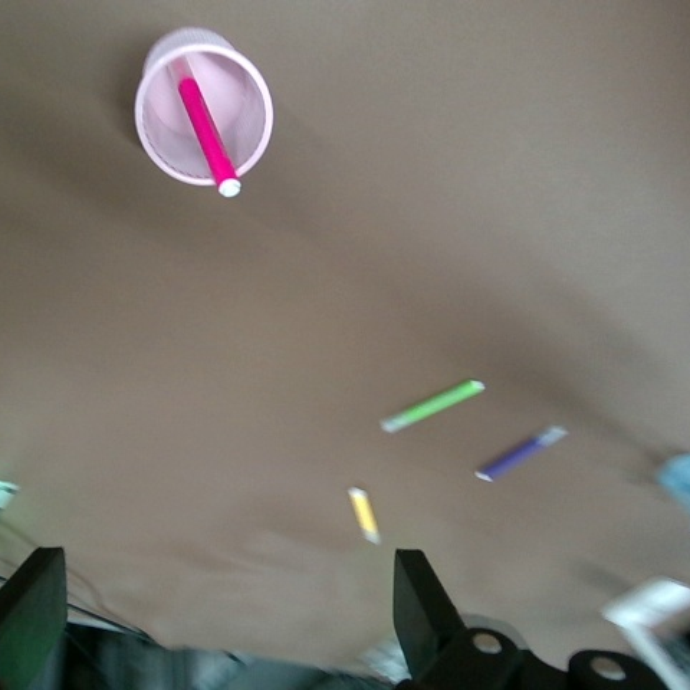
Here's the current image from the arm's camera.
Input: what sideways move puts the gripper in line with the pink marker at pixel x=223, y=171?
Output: 0.8 inches to the left.
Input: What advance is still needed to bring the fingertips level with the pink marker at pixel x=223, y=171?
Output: Roughly 9.0 inches.
